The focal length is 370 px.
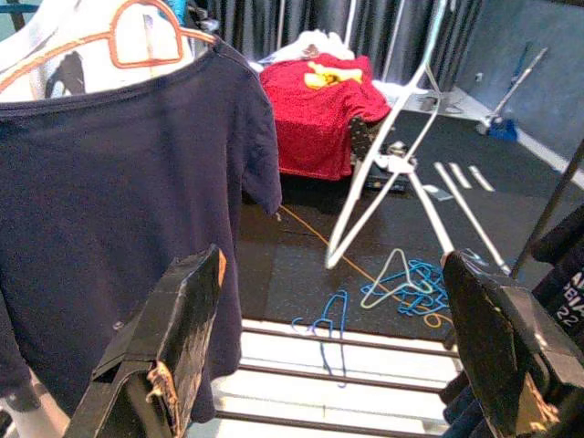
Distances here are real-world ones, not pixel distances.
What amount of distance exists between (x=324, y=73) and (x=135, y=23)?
3.985 feet

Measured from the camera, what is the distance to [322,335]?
3.409 feet

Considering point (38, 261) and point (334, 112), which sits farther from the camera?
point (334, 112)

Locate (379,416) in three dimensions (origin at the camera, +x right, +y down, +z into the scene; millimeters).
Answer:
(208, 483, 882)

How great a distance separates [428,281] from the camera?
4.072 ft

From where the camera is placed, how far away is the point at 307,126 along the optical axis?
1343 millimetres

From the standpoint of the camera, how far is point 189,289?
8.2 cm

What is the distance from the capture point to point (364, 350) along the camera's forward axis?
1015 mm

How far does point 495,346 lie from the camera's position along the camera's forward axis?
0.08 metres

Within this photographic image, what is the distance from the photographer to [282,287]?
115.8 centimetres

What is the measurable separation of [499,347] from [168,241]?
0.42 m

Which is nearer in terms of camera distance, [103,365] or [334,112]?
[103,365]

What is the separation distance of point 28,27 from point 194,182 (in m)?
0.21

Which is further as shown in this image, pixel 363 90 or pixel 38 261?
pixel 363 90

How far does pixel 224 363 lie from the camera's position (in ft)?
2.18

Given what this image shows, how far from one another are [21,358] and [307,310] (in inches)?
30.60

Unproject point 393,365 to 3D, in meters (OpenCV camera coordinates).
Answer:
(0.271, 0.404, 0.989)

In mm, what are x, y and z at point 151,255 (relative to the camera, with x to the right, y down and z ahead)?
(-169, 49, 445)

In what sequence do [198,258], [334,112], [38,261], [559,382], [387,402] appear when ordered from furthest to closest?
[334,112] > [387,402] > [38,261] > [198,258] > [559,382]

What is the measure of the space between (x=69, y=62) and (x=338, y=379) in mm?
868

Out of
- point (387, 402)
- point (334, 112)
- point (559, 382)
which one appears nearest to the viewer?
point (559, 382)

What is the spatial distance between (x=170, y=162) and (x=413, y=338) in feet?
2.96

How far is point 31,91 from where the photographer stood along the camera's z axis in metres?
0.36
